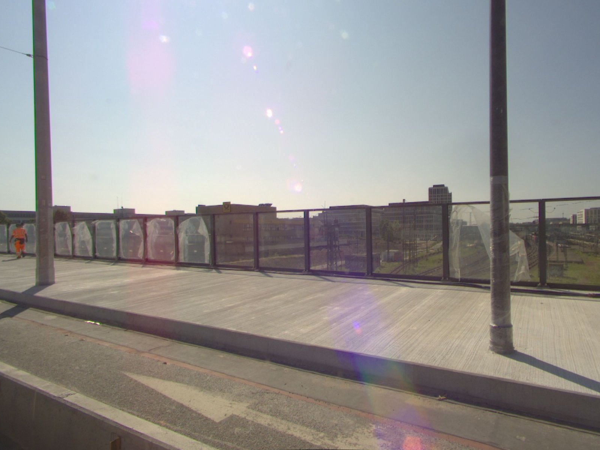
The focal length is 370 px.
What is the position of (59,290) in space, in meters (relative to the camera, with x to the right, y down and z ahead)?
(-5.75, 1.51, 9.17)

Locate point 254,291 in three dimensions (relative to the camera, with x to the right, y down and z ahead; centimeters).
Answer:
(-98, 140, 806)

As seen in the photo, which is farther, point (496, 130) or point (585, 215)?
point (585, 215)

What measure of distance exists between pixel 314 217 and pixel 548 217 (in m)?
5.73

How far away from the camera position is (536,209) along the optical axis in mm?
7603

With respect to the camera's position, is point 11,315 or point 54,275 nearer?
point 11,315

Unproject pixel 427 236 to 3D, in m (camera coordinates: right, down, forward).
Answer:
(3.13, 0.27, 8.84)

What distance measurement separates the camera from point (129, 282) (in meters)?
9.90

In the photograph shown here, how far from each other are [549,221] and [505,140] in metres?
4.67

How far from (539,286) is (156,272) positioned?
10648mm

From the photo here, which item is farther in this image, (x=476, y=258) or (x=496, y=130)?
(x=476, y=258)

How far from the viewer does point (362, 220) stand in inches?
393

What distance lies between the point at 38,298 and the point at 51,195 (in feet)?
10.0

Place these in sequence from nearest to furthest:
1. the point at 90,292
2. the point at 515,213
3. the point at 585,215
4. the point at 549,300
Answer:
1. the point at 515,213
2. the point at 549,300
3. the point at 585,215
4. the point at 90,292

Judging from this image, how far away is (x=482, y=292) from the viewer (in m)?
7.25

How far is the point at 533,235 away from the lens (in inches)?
300

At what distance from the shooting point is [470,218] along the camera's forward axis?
27.3 ft

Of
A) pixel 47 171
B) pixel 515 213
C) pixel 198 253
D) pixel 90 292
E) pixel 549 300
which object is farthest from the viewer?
pixel 198 253

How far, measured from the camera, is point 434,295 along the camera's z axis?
7.11 metres

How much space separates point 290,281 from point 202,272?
362 centimetres

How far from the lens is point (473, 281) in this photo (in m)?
8.29

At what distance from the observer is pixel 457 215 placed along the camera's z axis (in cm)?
845

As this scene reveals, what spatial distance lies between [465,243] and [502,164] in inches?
190
